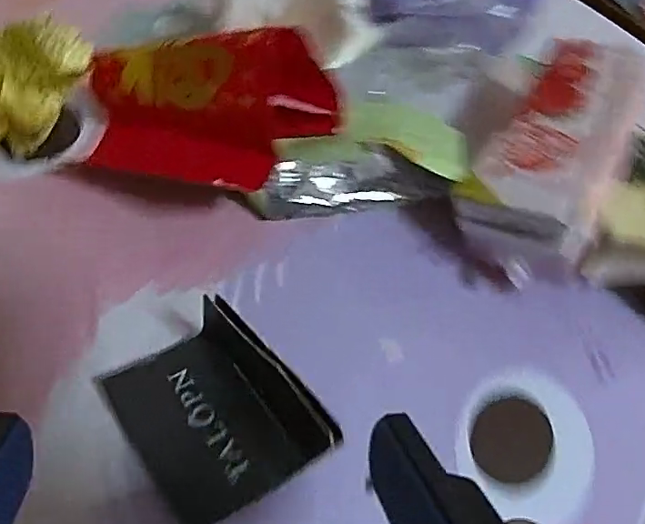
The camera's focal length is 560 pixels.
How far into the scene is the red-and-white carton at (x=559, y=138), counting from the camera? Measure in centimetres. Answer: 22.0 centimeters
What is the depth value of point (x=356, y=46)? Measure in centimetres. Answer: 22.2 centimeters
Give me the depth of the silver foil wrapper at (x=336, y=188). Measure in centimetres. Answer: 23.3 centimeters
